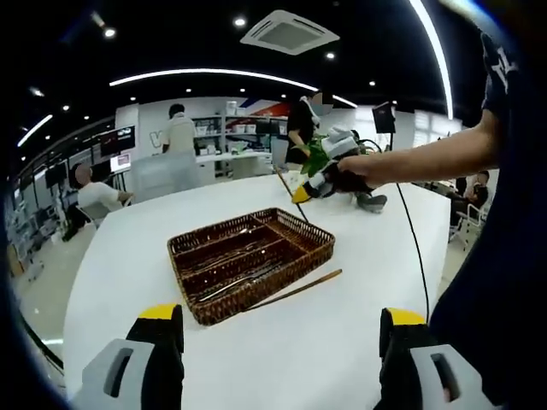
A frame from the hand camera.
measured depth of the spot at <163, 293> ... 0.292 meters
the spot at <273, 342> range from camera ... 0.231 meters
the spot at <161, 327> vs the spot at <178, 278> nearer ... the spot at <161, 327>
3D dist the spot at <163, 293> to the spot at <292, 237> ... 0.362 meters
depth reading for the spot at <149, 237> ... 0.480 meters
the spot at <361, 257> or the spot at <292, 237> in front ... the spot at <361, 257>
